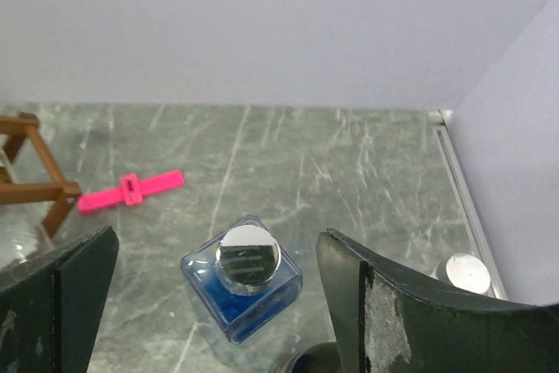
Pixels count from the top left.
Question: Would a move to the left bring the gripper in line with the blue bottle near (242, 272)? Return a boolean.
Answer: False

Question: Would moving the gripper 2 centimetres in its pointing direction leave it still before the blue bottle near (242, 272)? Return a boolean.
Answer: False

